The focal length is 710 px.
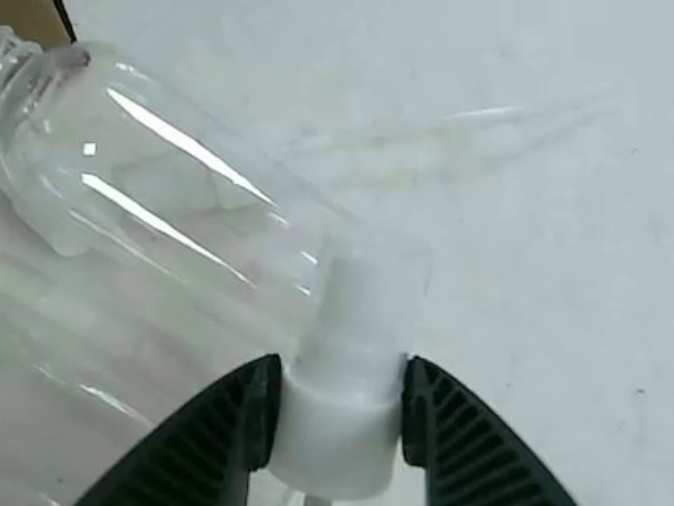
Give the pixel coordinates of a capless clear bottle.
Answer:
(145, 186)

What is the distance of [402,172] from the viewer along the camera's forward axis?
0.731ft

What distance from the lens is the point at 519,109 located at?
0.236m

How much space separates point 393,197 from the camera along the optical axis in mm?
219

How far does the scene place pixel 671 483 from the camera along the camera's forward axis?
0.186 meters

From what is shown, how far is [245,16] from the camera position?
245mm

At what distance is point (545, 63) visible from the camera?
9.66 inches

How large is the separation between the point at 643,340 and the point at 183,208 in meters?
0.140

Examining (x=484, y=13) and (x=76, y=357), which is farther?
(x=484, y=13)

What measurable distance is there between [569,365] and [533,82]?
0.099 m

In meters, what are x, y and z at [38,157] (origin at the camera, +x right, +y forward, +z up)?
(-0.084, 0.206, 0.027)

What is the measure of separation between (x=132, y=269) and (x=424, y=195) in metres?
0.089

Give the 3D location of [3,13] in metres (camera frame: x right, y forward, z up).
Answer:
(-0.090, 0.201, 0.065)

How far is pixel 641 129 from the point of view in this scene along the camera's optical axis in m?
0.236

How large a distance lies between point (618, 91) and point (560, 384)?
10.8cm

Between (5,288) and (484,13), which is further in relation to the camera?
(484,13)

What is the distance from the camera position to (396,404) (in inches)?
5.20
